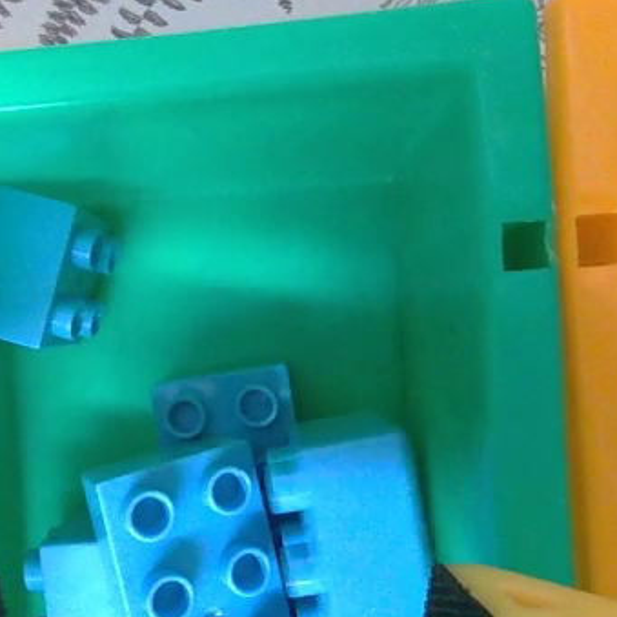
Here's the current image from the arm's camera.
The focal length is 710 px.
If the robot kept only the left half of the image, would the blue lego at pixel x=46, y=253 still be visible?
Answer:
yes
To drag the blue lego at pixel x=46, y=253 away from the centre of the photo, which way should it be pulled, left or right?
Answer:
left
